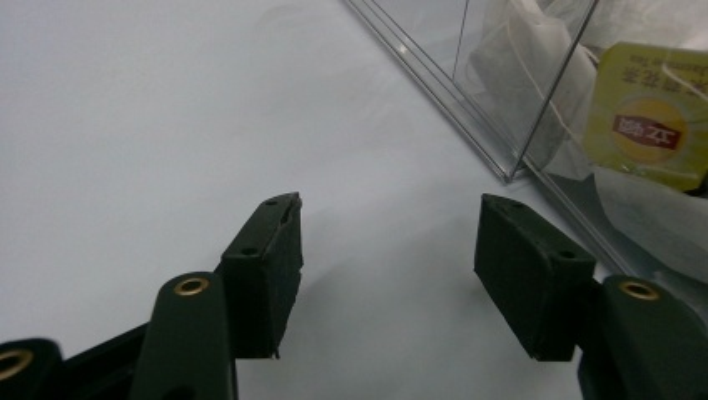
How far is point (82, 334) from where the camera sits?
0.363 feet

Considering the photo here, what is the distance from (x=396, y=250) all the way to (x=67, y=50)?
21.6 centimetres

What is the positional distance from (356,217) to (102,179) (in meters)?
0.105

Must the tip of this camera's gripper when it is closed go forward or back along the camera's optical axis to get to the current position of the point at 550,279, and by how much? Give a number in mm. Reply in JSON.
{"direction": "back", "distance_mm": 47}

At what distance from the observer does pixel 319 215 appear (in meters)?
0.130

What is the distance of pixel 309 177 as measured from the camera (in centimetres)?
14.0

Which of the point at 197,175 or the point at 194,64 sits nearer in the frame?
the point at 197,175

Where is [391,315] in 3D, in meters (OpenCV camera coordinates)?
(0.011, 0.035, 0.109)

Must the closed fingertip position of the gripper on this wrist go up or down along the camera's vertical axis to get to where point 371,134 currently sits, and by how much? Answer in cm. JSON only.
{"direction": "up", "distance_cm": 3.5}

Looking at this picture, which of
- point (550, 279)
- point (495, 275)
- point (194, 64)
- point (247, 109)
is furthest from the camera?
point (194, 64)

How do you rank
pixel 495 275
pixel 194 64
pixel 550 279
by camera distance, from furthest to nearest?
pixel 194 64, pixel 495 275, pixel 550 279

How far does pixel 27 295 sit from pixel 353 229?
0.110m

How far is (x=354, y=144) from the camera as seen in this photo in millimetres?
148

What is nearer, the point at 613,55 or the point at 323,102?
the point at 613,55

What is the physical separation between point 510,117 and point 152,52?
0.184 metres

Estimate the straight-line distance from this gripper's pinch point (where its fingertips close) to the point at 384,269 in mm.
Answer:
15

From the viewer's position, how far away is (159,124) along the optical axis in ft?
0.531

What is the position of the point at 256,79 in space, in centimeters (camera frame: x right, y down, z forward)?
(-4.8, -5.9, 17.6)

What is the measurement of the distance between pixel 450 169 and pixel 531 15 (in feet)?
0.183

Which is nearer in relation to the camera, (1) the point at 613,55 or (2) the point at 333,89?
(1) the point at 613,55

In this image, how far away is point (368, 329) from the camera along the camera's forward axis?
10.7 cm

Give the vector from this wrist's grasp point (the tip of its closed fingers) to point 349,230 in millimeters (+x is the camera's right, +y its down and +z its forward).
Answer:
(-11, 3, 12)

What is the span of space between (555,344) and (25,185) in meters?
0.191

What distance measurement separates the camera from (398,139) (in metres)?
0.149

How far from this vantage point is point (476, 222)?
4.92 inches

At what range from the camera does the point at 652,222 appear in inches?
3.56

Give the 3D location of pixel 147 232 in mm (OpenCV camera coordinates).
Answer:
(-74, 12, 130)
